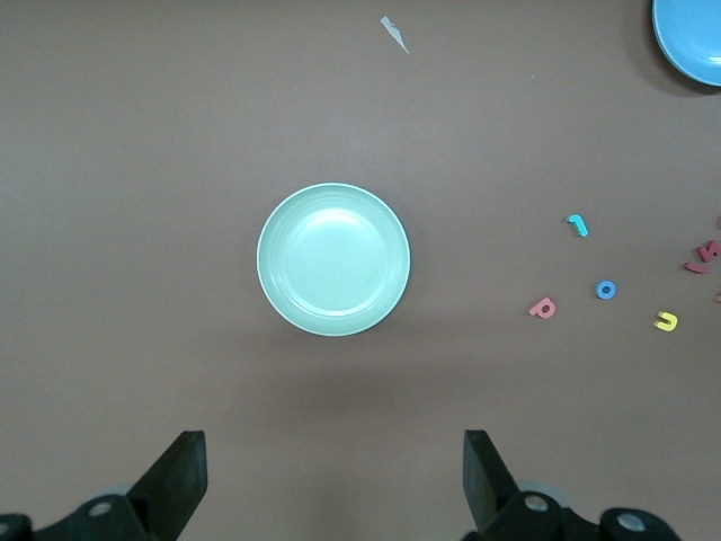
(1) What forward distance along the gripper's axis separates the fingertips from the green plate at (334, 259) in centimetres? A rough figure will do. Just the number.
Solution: 42
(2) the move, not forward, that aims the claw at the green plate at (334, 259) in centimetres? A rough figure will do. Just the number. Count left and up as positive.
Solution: (+3, +5)
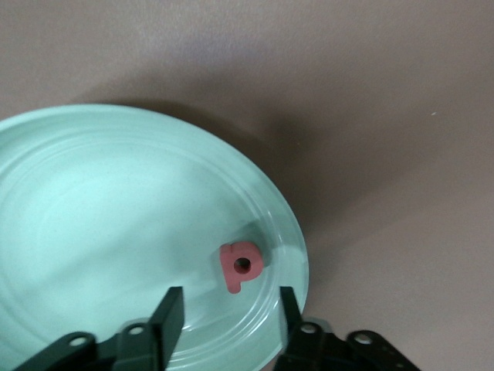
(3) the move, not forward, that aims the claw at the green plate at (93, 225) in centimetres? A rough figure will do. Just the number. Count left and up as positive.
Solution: (+8, +4)
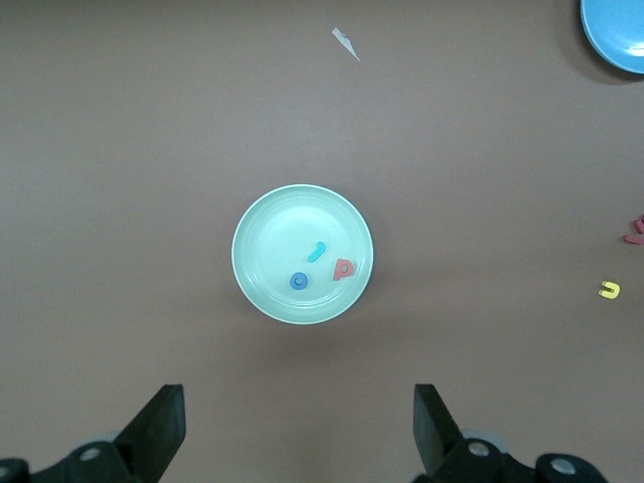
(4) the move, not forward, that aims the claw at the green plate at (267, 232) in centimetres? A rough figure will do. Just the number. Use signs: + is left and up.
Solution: (+7, +5)
